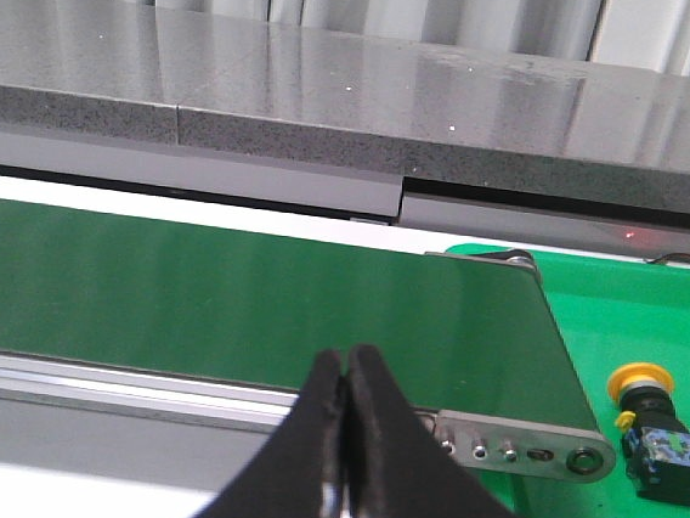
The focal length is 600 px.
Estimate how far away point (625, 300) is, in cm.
51.5
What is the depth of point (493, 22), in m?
1.131
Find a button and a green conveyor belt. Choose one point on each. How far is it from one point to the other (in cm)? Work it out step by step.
Button: at (654, 420), depth ≈ 34.0 cm
Green conveyor belt: at (254, 299), depth ≈ 34.0 cm
Difference in the image plane ≈ 23.6 cm
Depth difference = 34.0 - 34.0 = 0.0 cm
Distance = √(difference in the image plane² + depth difference²) = √(23.6² + 0.0²) = 23.6 cm
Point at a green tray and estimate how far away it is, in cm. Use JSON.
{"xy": [593, 319], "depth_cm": 48.8}
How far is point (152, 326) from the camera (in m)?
0.308
